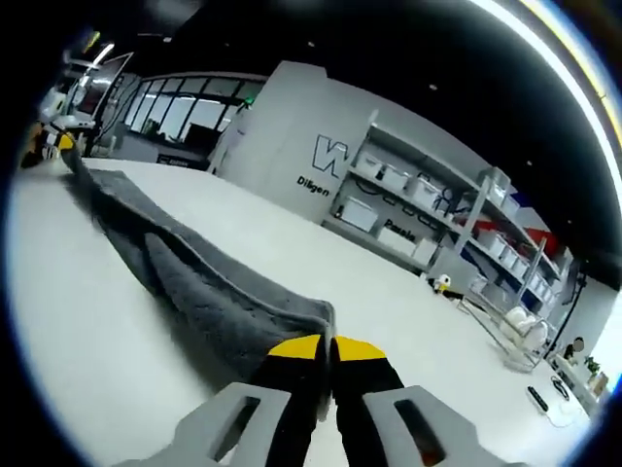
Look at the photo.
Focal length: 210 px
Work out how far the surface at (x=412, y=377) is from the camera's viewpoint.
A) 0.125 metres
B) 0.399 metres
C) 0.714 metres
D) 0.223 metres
D)
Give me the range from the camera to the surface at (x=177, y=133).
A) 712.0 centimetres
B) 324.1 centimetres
B)
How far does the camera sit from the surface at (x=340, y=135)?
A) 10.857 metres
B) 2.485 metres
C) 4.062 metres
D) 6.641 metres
B)
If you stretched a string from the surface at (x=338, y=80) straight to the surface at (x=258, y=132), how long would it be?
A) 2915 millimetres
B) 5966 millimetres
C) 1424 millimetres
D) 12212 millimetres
C)
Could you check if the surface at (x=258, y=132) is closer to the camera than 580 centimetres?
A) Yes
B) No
A)
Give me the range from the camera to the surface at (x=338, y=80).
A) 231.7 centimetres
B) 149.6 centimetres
A)
